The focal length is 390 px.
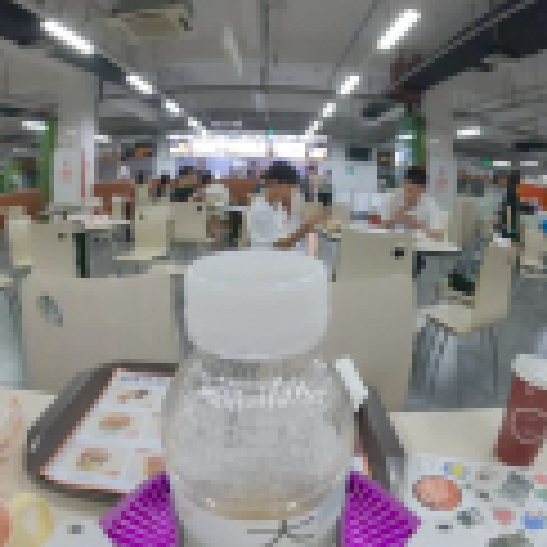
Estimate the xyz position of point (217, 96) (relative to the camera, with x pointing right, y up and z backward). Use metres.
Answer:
(-1.097, 3.635, -7.361)

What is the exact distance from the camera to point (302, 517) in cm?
8.7

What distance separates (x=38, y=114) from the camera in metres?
6.319

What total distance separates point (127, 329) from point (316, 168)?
298.76 inches

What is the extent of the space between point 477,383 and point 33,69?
7385mm

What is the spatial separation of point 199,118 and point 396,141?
4.110 meters

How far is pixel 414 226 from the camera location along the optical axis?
256.7cm

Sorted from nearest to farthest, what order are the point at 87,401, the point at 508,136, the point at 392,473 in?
1. the point at 392,473
2. the point at 87,401
3. the point at 508,136

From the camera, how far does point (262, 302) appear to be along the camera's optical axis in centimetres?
8.1

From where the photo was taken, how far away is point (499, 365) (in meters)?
2.492

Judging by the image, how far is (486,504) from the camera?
0.318 m

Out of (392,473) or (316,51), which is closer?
(392,473)

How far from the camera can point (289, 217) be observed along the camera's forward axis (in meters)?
2.672

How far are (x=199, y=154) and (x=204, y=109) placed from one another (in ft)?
3.354

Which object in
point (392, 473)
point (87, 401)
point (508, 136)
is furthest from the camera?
point (508, 136)

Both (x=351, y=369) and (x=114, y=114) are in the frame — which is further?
(x=114, y=114)

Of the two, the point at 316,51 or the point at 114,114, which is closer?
the point at 316,51

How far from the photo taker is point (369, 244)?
5.728 ft

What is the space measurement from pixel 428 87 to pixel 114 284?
22.153ft

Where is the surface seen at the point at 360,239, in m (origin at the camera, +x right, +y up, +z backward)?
(0.396, 0.158, -1.752)

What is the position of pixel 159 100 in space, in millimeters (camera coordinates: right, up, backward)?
(-2211, 3485, -7031)

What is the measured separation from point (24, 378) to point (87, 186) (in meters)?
5.615

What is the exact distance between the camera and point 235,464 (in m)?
0.083
